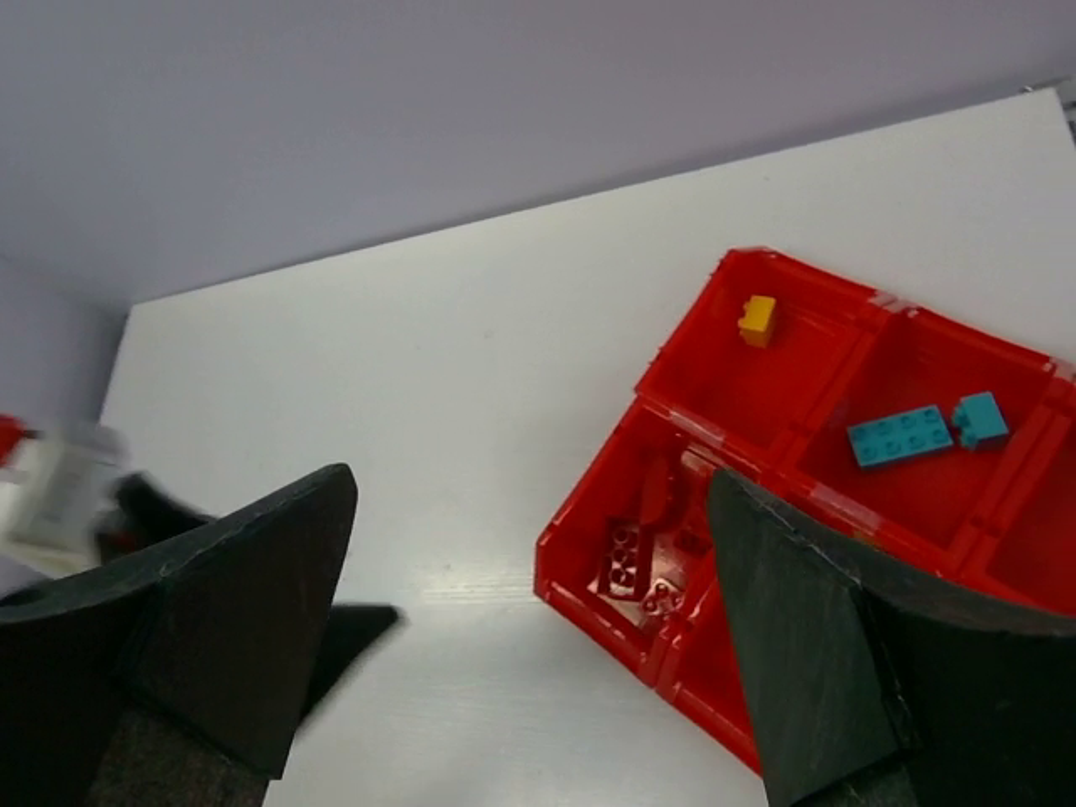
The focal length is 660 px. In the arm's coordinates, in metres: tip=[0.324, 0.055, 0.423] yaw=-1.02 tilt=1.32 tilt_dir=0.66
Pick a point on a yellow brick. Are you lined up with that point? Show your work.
Yellow brick: at (757, 323)
Where the gripper would land, going straight down: (757, 635)
Offset right in the image ≈ 0.033 m
Offset up in the image ≈ 0.235 m
Image right, in the arm's axes = (cos(yaw), sin(yaw)) = (cos(-1.02), sin(-1.02)) = (0.523, -0.852)
Image up, in the arm's axes = (-sin(yaw), cos(yaw)) = (0.852, 0.523)
Move = offset right × image right + offset up × image up = 0.033 × (0.523, -0.852) + 0.235 × (0.852, 0.523) = (0.217, 0.095) m
Goal = tip + move = (0.324, 0.055) + (0.217, 0.095) = (0.541, 0.150) m
Distance to move = √(0.217² + 0.095²) = 0.237 m
Lined up (within 0.02 m)? 0.237 ≥ 0.02, so no
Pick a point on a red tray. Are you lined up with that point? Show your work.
Red tray: at (984, 520)
Where the gripper would land, going straight down: (757, 635)
Offset right in the image ≈ 0.148 m
Offset up in the image ≈ 0.054 m
Image right, in the arm's axes = (cos(yaw), sin(yaw)) = (cos(-1.02), sin(-1.02)) = (0.523, -0.852)
Image up, in the arm's axes = (-sin(yaw), cos(yaw)) = (0.852, 0.523)
Move = offset right × image right + offset up × image up = 0.148 × (0.523, -0.852) + 0.054 × (0.852, 0.523) = (0.123, -0.098) m
Goal = tip + move = (0.324, 0.055) + (0.123, -0.098) = (0.447, -0.043) m
Distance to move = √(0.123² + (-0.098)²) = 0.157 m
Lined up (within 0.02 m)? 0.157 ≥ 0.02, so no
